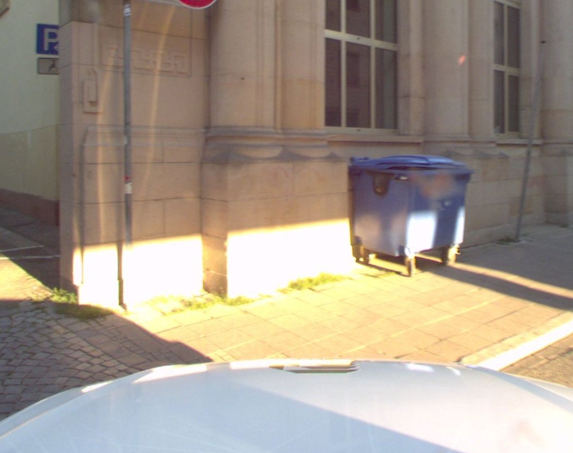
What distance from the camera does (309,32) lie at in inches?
222

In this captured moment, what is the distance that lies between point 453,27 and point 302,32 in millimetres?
2967

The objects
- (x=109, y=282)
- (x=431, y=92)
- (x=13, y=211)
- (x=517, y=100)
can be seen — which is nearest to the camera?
(x=109, y=282)

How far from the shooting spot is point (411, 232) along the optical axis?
20.0ft

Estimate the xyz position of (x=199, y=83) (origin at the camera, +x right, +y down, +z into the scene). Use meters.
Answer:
(-0.90, -1.48, 5.44)

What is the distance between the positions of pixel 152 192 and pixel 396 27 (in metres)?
4.61

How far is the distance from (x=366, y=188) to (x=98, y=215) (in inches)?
122

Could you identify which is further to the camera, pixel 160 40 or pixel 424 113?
pixel 424 113

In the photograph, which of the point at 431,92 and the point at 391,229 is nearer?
the point at 391,229

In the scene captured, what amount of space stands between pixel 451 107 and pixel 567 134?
3749 mm

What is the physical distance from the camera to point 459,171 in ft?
21.1

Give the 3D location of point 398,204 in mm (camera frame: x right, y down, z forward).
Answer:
(1305, -260, 6107)

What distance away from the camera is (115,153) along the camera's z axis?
4.89 m

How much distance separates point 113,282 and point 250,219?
1.38 m

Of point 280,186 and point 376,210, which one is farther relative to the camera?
point 376,210

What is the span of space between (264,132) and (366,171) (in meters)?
1.58

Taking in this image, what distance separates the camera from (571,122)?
984 cm

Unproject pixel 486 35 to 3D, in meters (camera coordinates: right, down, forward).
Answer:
(3.10, -2.91, 7.81)

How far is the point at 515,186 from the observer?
9.25 meters

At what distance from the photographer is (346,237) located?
6.18 m

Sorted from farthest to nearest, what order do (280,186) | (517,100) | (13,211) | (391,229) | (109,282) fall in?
(13,211) → (517,100) → (391,229) → (280,186) → (109,282)

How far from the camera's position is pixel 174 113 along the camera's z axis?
17.5 feet

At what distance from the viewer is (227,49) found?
518 cm
